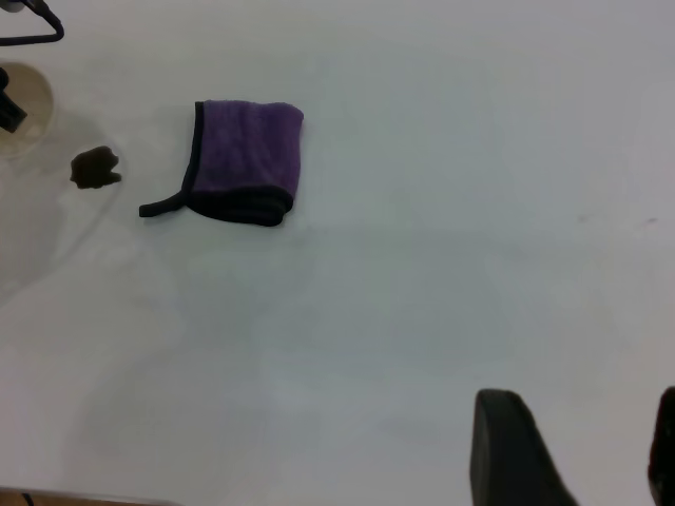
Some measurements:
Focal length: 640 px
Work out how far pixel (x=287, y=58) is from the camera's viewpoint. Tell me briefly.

Pixel (x=287, y=58) has a depth from the camera of 65.3 cm.

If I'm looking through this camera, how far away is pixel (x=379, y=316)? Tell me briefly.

Pixel (x=379, y=316) sits 50.9 cm from the camera.

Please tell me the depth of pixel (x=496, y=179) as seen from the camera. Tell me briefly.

The range from the camera to pixel (x=496, y=179) is 57.5 cm.

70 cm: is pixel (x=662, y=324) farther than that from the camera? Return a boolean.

false

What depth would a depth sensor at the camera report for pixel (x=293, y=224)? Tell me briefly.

From the viewpoint of this photo, pixel (x=293, y=224) is 55.4 cm away.

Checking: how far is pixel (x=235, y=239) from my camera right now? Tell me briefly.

From the lens, pixel (x=235, y=239) is about 54.7 cm away.

